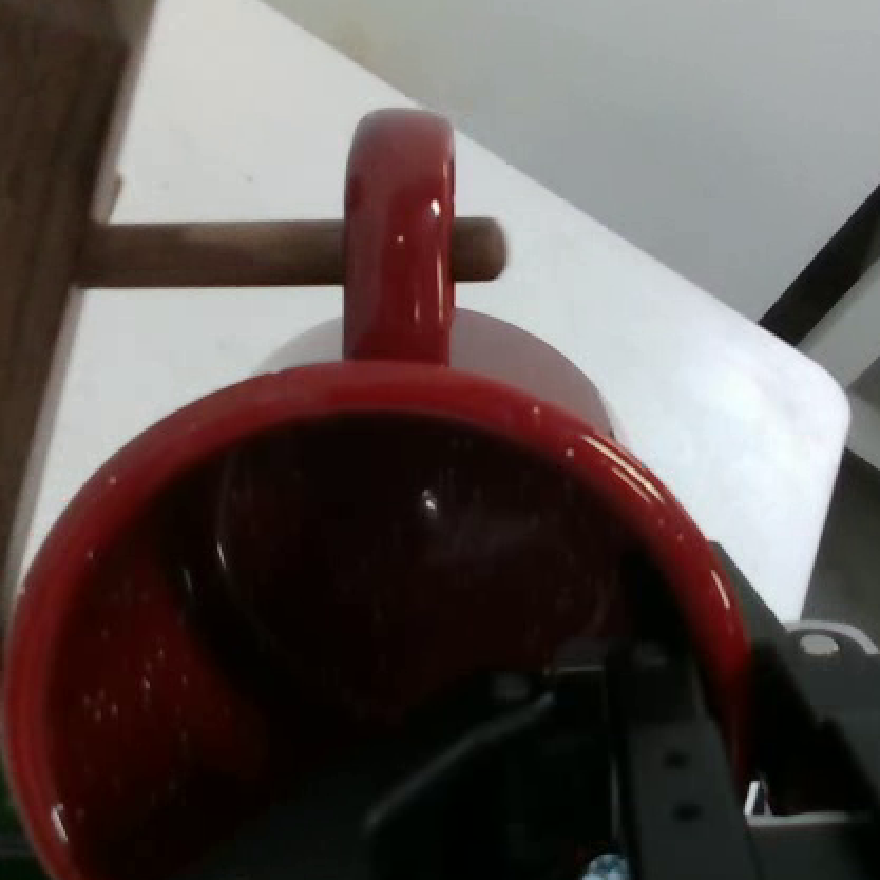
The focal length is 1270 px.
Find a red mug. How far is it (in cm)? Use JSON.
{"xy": [334, 541], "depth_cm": 22.5}
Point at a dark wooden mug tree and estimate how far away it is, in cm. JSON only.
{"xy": [5, 184], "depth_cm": 16.2}
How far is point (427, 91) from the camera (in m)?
1.127
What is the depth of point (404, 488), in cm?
22.3
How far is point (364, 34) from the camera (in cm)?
109.9
